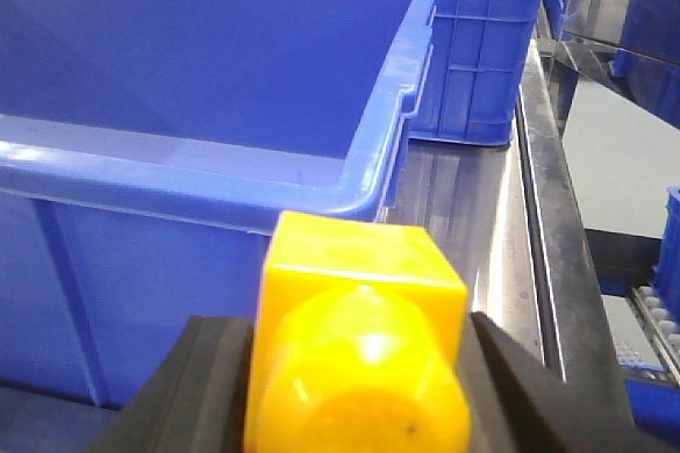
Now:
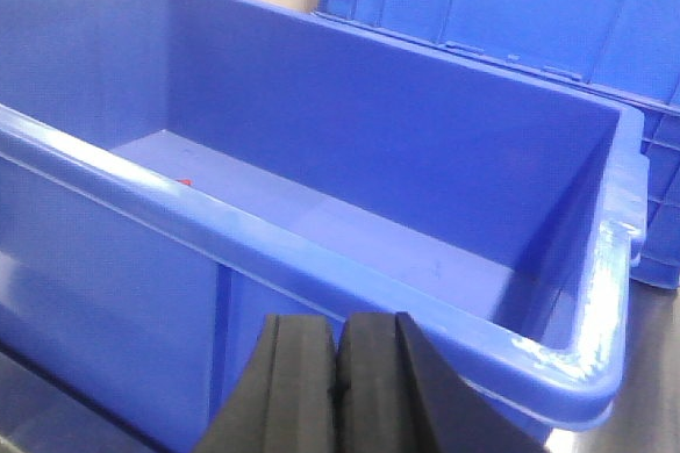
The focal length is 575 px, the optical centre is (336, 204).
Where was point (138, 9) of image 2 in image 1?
out of view
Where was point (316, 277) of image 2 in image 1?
[115, 183]
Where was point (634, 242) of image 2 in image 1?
[407, 96]
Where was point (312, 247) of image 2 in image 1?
[108, 161]
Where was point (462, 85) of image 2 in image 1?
[275, 0]
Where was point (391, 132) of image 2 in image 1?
[225, 62]
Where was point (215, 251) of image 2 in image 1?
[21, 188]
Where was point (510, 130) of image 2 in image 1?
[330, 34]
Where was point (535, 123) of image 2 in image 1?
[349, 22]
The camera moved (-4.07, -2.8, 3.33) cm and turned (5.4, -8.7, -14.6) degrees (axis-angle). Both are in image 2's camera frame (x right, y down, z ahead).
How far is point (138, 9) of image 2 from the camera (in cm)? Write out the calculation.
Same point in image 1: out of view, so can't triangulate
Depth by eye ≈ 56.9 cm
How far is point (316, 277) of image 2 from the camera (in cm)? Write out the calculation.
Same point in image 1: (115, 183)
Lens distortion: small
Corrected for the turn = (115, 183) rotated by (-5.4, 8.7, 14.6) degrees = (215, 195)
Shift in x = 215 - 316 = -101 px
Pixels from centre = 215 - 336 = -121 px
Depth = (focal length * move right - pixels from centre * move ahead) / shift = (575 * (-4.07) - (-121) * 3.33) / (-101) = (-2340.25 - (-402.93)) / (-101) = -1937.32 / (-101) = 19.2 cm
